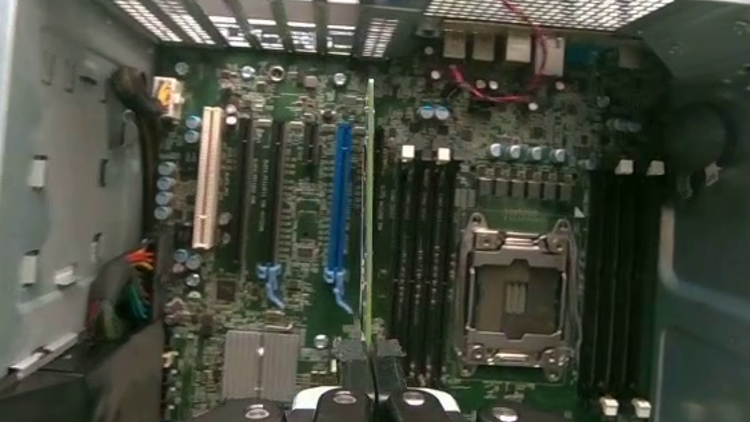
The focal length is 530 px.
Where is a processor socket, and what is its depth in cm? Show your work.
Location: (513, 290)
Edges: (515, 233), (515, 365)
Size in the image = 365 - 233 = 132 px
Physical size ≈ 8.3 cm
Distance = focal length × physical size / size in the image = 530 × 8.3 / 132 = 33.3 cm
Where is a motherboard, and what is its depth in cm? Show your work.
Location: (454, 199)
Edges: (155, 216), (655, 244)
Size in the image = √((655 - 155)² + (244 - 216)²) = 501 px
Physical size ≈ 31.7 cm
Distance = focal length × physical size / size in the image = 530 × 31.7 / 501 = 33.5 cm
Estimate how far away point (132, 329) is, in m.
0.28
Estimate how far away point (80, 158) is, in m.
0.25
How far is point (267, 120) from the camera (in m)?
0.33
